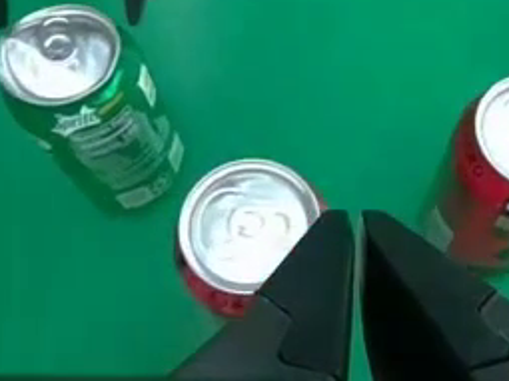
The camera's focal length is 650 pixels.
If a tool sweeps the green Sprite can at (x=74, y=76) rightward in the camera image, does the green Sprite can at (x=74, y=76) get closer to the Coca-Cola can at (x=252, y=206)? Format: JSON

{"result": "yes"}

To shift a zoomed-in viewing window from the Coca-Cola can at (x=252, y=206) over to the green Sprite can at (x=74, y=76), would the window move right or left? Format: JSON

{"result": "left"}

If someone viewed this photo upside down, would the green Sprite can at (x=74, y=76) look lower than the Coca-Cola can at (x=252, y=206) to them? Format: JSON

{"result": "yes"}

